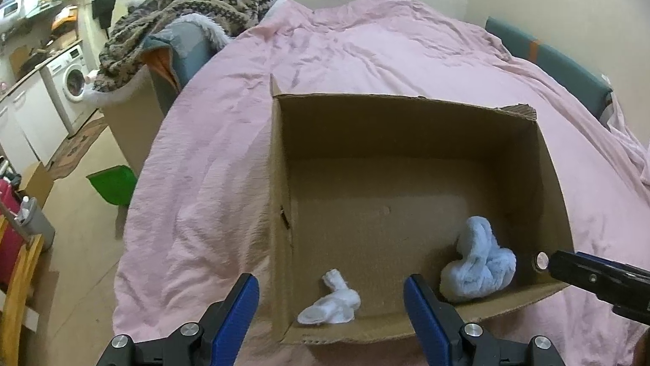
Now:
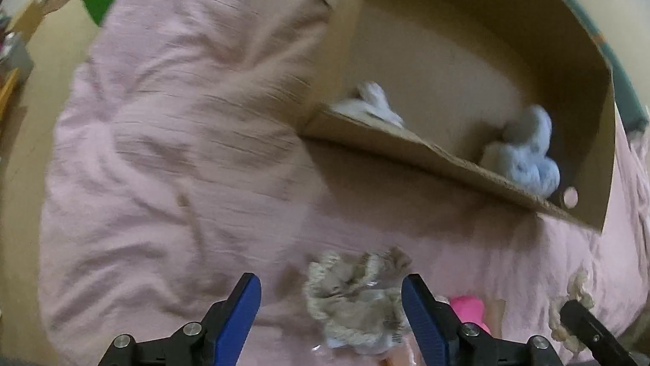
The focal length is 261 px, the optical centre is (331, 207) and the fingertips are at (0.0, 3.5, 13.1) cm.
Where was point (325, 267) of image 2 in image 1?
out of view
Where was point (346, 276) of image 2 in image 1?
out of view
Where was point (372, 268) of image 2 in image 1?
out of view
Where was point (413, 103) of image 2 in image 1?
[367, 270]
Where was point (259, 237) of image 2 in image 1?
out of view
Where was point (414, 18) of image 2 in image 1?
[347, 191]
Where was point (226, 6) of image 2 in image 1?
[210, 229]
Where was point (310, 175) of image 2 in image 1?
[302, 352]
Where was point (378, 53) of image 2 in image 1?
[327, 242]
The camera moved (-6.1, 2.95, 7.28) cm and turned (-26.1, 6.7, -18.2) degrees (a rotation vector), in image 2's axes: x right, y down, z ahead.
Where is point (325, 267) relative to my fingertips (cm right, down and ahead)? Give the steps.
Match in image 1: out of view, so can't triangulate
Depth ≈ 13.6 cm
Right of the camera = (x - centre x) × depth / focal length = (325 - 331) × 13.6 / 261 = -0.3 cm
Down from the camera = (y - centre y) × depth / focal length = (267 - 207) × 13.6 / 261 = 3.1 cm
Offset = (right, down, depth) - fingertips = (-0.3, 3.1, 13.6) - (0.0, 3.5, 13.1) = (-0.3, -0.4, 0.5) cm
Between the fingers? maybe
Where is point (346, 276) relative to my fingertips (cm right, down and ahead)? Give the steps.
Match in image 1: out of view, so can't triangulate
Depth ≈ 13.7 cm
Right of the camera = (x - centre x) × depth / focal length = (346 - 331) × 13.7 / 261 = 0.8 cm
Down from the camera = (y - centre y) × depth / focal length = (276 - 207) × 13.7 / 261 = 3.6 cm
Offset = (right, down, depth) - fingertips = (0.8, 3.6, 13.7) - (0.0, 3.5, 13.1) = (0.8, 0.1, 0.6) cm
Between the fingers? maybe
